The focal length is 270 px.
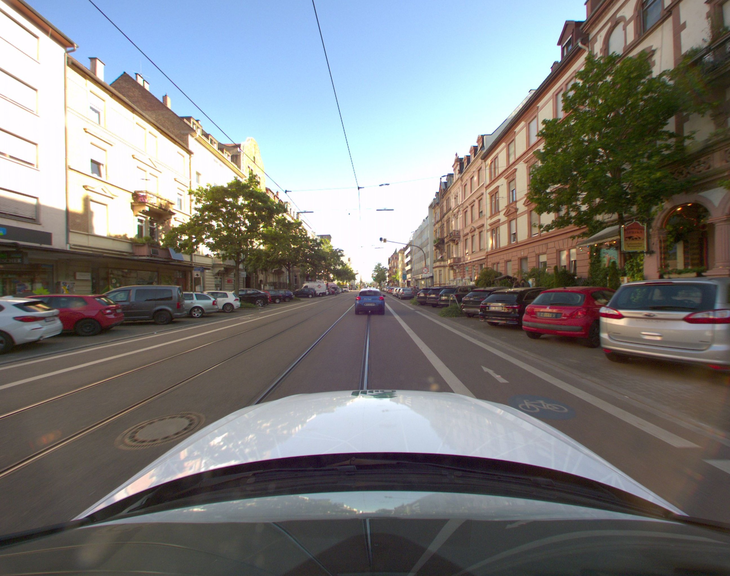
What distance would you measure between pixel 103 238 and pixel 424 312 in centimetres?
2121

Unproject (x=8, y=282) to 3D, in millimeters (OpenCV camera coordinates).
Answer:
(-17735, -180, 13397)

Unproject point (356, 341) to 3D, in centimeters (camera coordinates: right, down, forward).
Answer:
(-37, 154, 779)

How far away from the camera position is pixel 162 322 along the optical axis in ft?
41.1

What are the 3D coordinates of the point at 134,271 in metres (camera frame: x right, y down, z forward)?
(-18.25, -1.11, 21.17)

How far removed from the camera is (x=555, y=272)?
15.4m

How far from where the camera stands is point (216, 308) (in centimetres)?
1595

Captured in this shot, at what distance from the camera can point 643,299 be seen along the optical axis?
6019mm

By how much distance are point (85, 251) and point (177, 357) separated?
667 inches

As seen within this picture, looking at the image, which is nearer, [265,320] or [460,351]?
[460,351]

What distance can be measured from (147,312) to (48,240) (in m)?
6.30

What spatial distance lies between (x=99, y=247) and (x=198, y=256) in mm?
10049

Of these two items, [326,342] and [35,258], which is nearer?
[326,342]

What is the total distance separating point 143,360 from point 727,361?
10.4 meters

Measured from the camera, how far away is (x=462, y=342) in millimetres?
7744

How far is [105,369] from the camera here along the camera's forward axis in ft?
17.6

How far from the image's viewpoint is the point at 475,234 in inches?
1296

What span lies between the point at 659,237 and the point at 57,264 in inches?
1124

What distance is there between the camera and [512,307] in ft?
30.7

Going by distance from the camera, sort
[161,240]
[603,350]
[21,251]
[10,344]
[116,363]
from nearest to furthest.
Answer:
[603,350]
[116,363]
[10,344]
[21,251]
[161,240]

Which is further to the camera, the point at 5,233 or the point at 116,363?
the point at 5,233

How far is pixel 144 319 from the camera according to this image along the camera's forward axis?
12317mm

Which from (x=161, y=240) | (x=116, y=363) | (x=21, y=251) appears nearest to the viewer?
(x=116, y=363)
